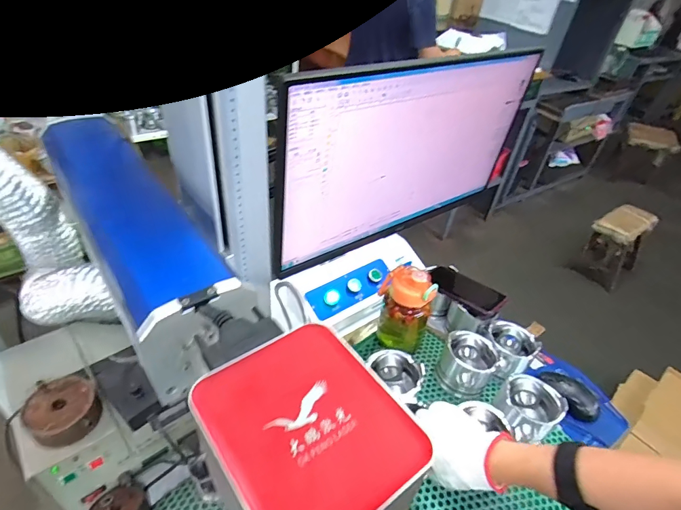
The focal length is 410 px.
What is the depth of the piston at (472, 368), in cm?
72.5
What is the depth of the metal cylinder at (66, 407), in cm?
47.6
